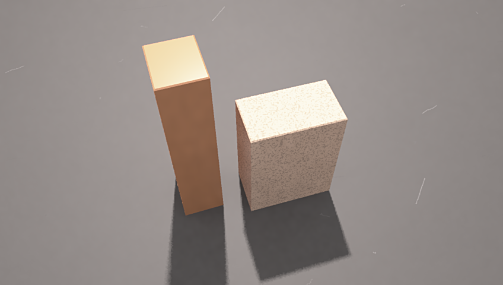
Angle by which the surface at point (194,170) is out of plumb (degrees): 0
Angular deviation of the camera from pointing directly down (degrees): 37
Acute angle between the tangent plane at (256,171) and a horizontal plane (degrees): 90
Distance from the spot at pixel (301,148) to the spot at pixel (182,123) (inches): 3
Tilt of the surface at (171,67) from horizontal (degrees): 0
